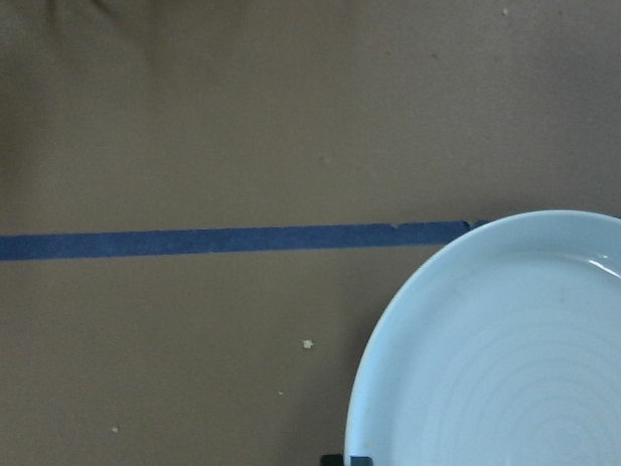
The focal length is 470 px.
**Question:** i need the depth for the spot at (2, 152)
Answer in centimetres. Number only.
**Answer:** 19

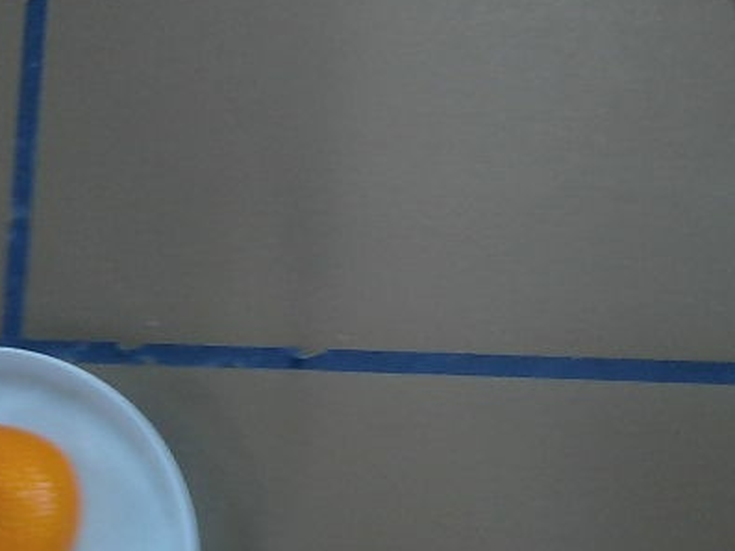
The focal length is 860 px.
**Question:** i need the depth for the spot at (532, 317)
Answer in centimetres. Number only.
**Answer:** 38

